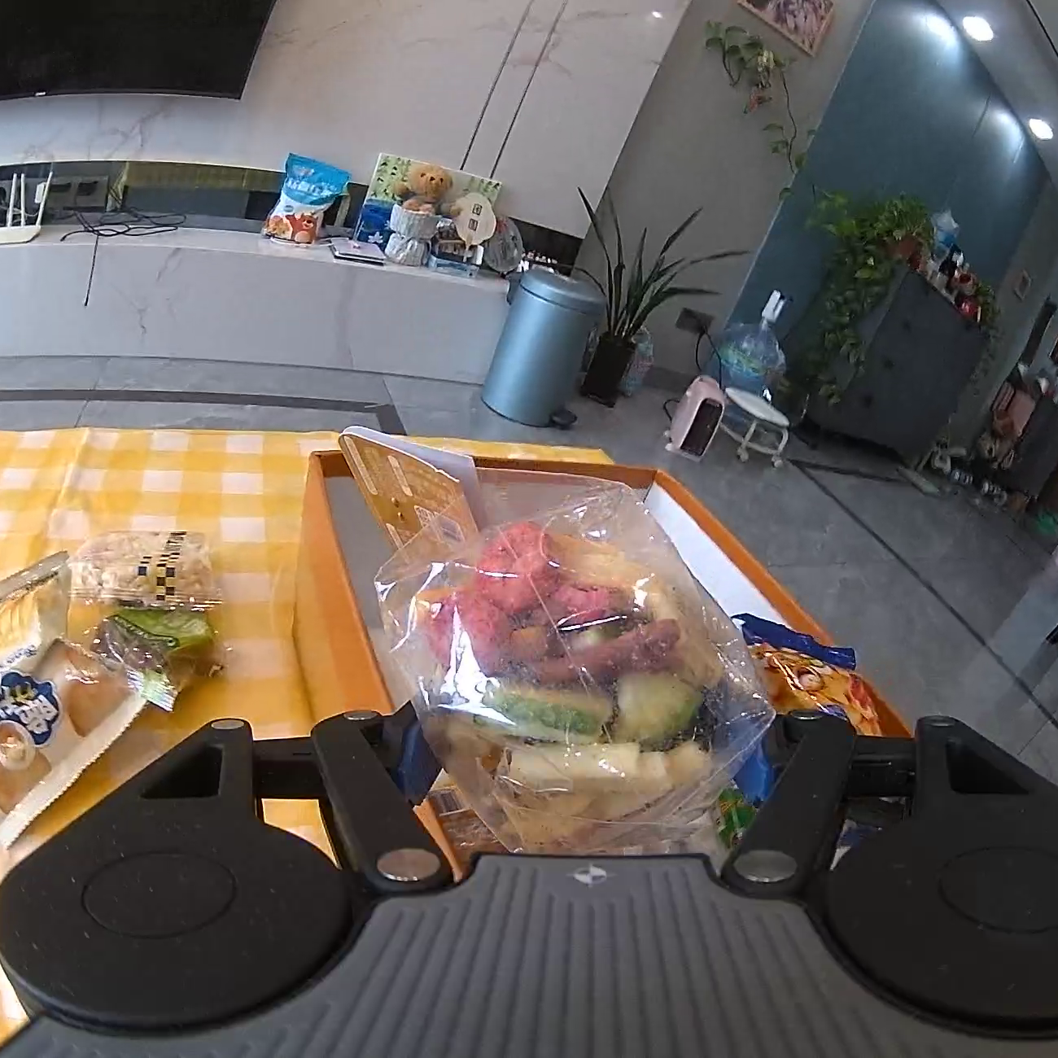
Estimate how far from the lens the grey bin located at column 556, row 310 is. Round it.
About 147 cm
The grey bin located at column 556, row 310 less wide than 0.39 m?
Yes
